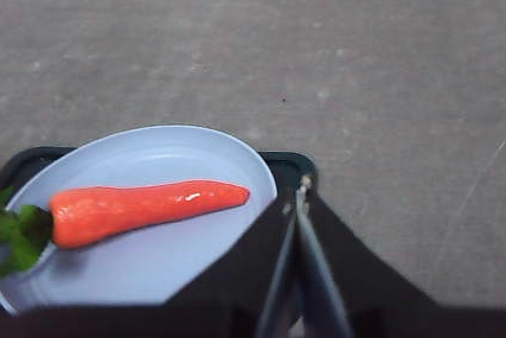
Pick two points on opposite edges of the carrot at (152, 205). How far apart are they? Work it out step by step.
True size: about 13.7 cm
Endpoints: (52, 221), (249, 191)
Size in the image = sqrt((249 - 52)^2 + (221 - 191)^2) = 199 px
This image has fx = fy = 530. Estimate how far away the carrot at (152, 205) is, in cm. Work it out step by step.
Depth = focal length * true size / size in the image = 530 * 13.7 / 199 = 36.5 cm
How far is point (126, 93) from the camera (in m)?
0.557
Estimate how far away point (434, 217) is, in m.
0.406
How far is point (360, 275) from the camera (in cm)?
8.7
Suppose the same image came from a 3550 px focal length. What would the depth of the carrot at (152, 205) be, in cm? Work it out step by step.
Depth = focal length * true size / size in the image = 3550 * 13.7 / 199 = 244.4 cm
